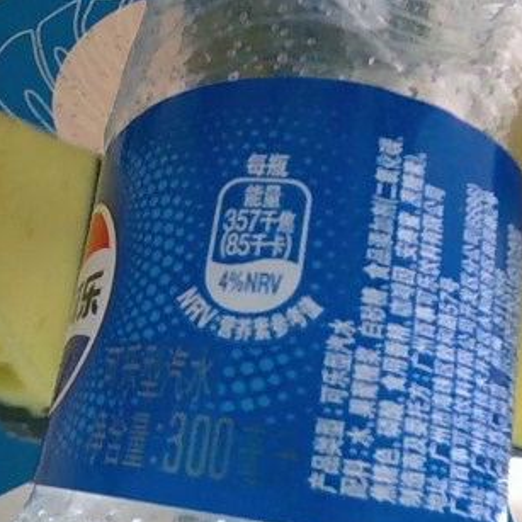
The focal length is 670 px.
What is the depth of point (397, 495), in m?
0.07
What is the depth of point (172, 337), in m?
0.07
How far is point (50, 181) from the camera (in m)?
0.11
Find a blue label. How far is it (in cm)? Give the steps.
Pixel: (298, 306)
Endpoints: (267, 521), (337, 81)
Apparent size = √((337 − 267)² + (521 − 81)²) = 446 px
Real size ≈ 4.9 cm
Distance from the camera = focal length × real size ÷ apparent size = 670 × 4.9 ÷ 446 = 7.4 cm
